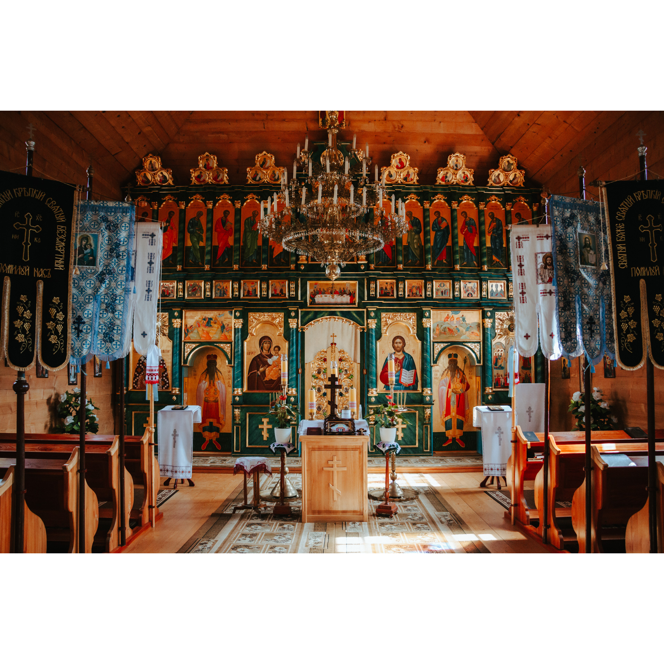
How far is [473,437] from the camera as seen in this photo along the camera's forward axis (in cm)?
944

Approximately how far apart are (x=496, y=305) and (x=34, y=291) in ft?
27.2

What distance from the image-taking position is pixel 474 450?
30.8 feet

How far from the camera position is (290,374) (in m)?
9.22

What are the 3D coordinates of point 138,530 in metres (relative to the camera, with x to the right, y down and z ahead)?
(-2.07, 2.12, 4.96)

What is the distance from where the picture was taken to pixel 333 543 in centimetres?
466

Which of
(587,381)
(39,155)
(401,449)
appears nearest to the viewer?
(587,381)

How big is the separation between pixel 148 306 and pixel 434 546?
3829 millimetres

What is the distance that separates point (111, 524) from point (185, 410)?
9.77 ft

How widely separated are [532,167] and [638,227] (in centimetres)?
676

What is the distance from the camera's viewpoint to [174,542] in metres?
4.71

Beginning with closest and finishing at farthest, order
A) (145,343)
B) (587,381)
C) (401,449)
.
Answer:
(587,381), (145,343), (401,449)

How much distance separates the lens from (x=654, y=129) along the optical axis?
620 centimetres

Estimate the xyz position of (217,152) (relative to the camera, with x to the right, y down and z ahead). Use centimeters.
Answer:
(-238, -374, 966)

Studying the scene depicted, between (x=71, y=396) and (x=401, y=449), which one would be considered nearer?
(x=71, y=396)

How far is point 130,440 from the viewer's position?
17.7 ft

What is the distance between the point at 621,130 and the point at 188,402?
9.03 meters

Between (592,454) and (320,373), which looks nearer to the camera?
(592,454)

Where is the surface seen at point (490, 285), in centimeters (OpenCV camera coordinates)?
(328, -96, 956)

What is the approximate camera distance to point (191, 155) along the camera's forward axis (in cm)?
970

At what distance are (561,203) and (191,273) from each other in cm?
734

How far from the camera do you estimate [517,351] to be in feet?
19.1

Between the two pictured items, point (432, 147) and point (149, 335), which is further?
point (432, 147)
